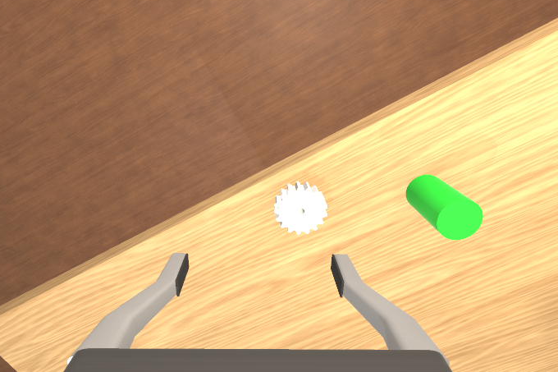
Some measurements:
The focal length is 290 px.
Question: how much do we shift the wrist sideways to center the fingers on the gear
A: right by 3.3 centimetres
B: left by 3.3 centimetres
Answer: A: right by 3.3 centimetres

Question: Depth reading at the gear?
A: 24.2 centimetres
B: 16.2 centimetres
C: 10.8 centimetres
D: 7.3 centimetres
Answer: A: 24.2 centimetres

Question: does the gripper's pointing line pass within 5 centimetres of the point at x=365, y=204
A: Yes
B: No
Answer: B: No

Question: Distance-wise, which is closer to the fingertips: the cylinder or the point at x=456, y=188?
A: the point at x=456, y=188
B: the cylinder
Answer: B: the cylinder

